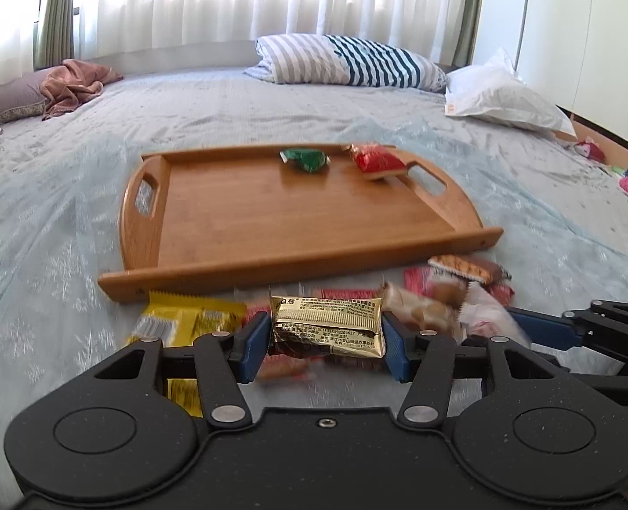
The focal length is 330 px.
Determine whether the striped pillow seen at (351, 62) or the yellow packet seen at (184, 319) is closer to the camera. I'd say the yellow packet.
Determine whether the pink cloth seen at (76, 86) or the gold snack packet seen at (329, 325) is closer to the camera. I'd say the gold snack packet.
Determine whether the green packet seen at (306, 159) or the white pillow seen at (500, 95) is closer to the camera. I'd say the green packet.
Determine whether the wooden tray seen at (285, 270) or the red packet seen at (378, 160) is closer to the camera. I'd say the wooden tray.
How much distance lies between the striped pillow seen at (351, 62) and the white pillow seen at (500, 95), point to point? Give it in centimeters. roughly 63.0 centimeters
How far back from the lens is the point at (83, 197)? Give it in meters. 0.304 meters, roughly.
